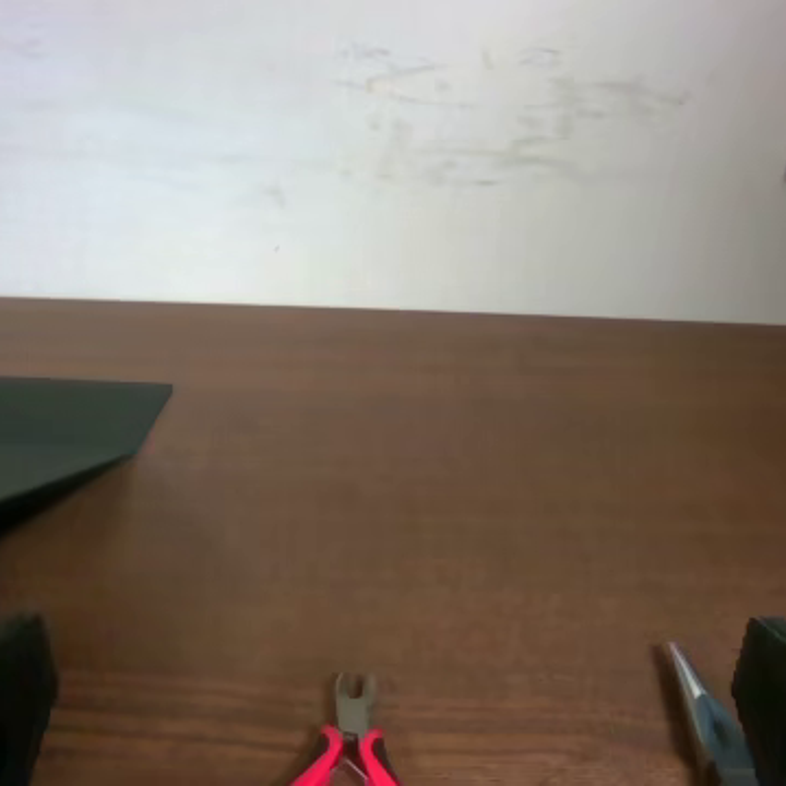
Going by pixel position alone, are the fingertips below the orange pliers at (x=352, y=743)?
No.
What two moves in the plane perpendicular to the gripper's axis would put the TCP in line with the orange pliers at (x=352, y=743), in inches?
Shift 0.6 inches to the left and 6.0 inches down.
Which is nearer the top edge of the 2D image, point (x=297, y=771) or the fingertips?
The fingertips are closer to the top edge than point (x=297, y=771).
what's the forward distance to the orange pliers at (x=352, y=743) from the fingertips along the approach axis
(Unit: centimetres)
Something like 10.9 centimetres.
